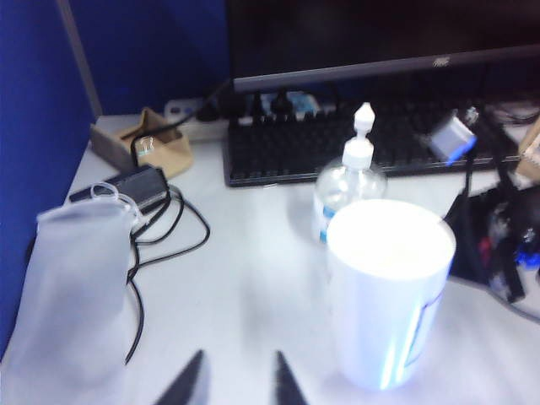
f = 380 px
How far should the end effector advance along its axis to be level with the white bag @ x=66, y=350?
I'd say 17.2 cm.
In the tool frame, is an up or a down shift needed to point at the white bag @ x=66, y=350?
Go down.
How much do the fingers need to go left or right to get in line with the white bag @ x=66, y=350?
About 18.2 cm to the left.
